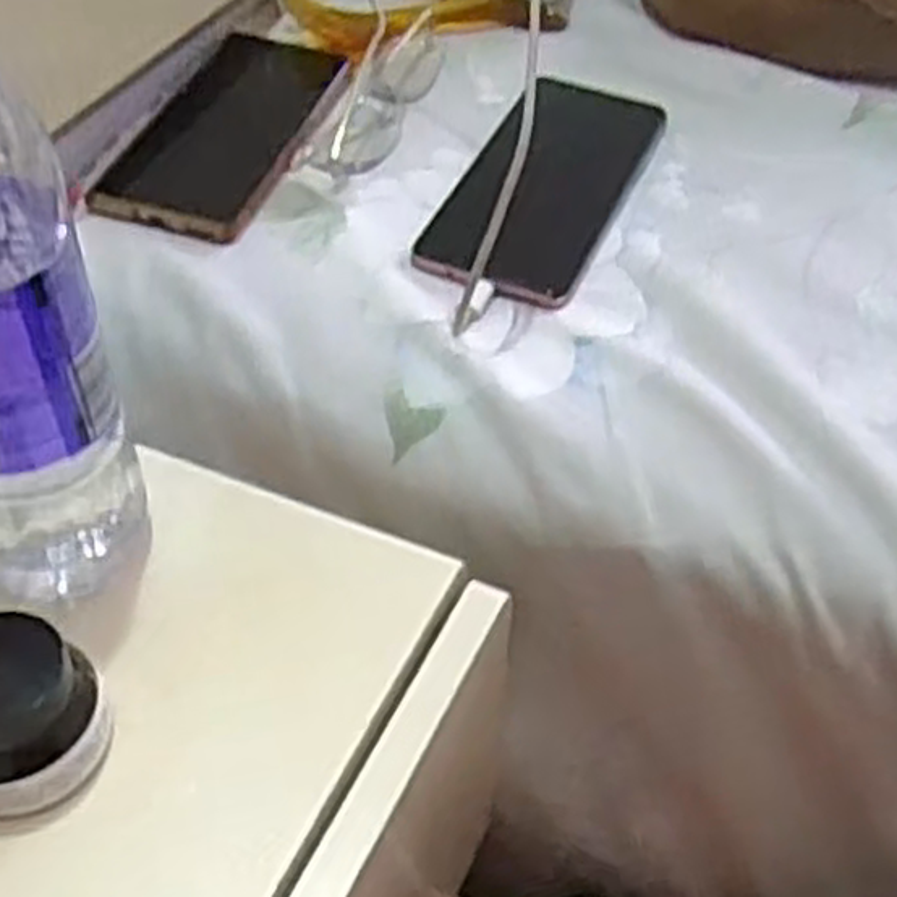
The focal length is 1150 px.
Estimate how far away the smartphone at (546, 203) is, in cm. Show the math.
Edges: (610, 93), (497, 293)
True size across the line of sight ≈ 11.1 cm
Size in the image = √((610 − 497)² + (293 − 93)²) = 230 px
Distance = focal length × true size / size in the image = 1150 × 11.1 / 230 = 55.5 cm
